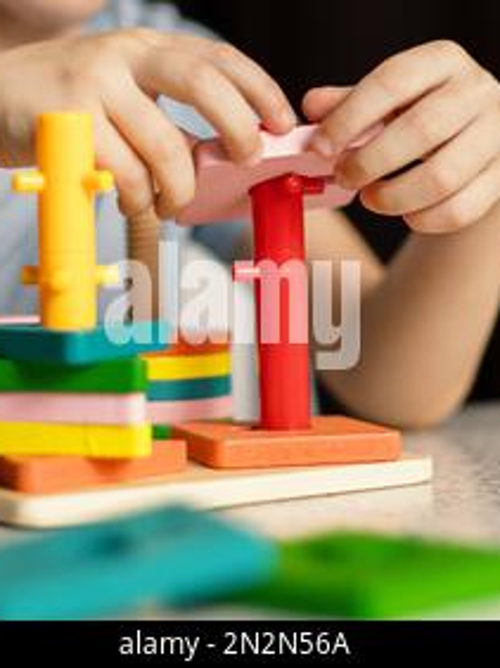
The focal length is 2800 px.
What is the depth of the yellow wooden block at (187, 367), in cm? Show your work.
Edges: (145, 368), (230, 366)
Real span ≈ 2.4 cm
Span in pixels = √((230 - 145)² + (368 - 366)²) = 85 px
Distance from the camera = focal length · real span / span in pixels = 2800 · 2.4 / 85 = 79.1 cm
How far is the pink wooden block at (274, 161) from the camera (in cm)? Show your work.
Edges: (178, 217), (354, 195)
Real span ≈ 4.9 cm
Span in pixels = √((354 - 178)² + (217 - 195)²) = 177 px
Distance from the camera = focal length · real span / span in pixels = 2800 · 4.9 / 177 = 77.5 cm
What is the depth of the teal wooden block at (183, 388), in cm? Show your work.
Edges: (147, 391), (230, 386)
Real span ≈ 2.4 cm
Span in pixels = √((230 - 147)² + (391 - 386)²) = 83 px
Distance from the camera = focal length · real span / span in pixels = 2800 · 2.4 / 83 = 81.0 cm
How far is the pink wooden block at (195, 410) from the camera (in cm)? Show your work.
Edges: (148, 413), (232, 407)
Real span ≈ 2.4 cm
Span in pixels = √((232 - 148)² + (413 - 407)²) = 84 px
Distance from the camera = focal length · real span / span in pixels = 2800 · 2.4 / 84 = 80.0 cm
